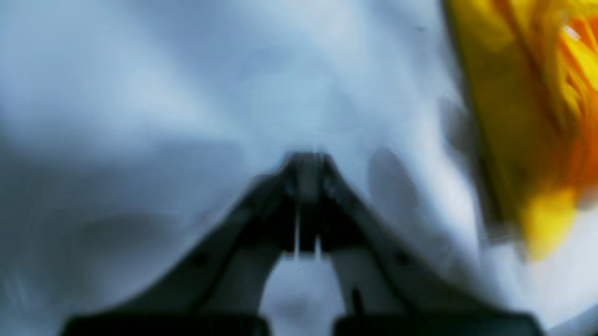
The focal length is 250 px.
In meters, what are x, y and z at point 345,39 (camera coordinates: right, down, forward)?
(0.026, -0.081, 0.156)

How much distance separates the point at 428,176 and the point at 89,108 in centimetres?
20.4

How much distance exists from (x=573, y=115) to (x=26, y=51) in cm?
33.6

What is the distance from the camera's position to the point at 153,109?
0.141m

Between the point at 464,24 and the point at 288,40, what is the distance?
118 mm

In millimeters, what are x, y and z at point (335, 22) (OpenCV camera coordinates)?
(19, -91, 154)

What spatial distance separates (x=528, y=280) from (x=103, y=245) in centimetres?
27.9

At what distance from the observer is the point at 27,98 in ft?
0.428

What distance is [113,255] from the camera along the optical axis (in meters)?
0.140

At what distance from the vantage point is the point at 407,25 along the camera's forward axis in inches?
6.36

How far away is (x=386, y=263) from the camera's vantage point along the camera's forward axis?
0.200ft

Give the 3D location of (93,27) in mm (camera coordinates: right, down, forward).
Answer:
(-113, -77, 134)

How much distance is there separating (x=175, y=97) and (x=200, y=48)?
0.031 metres

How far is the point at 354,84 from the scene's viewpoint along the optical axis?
0.158m

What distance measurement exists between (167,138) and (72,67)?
2.38 inches

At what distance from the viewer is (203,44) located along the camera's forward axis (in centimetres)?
14.3

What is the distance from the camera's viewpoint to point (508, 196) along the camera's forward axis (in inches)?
6.85

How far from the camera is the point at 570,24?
0.573ft
